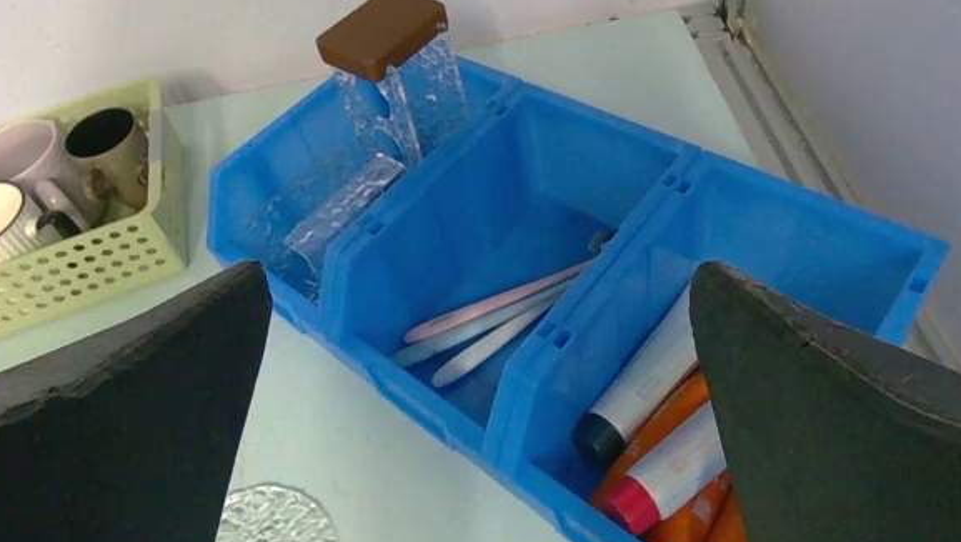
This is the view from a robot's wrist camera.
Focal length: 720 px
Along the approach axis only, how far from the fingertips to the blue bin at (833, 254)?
17.0 cm
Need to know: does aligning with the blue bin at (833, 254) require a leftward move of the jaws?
no
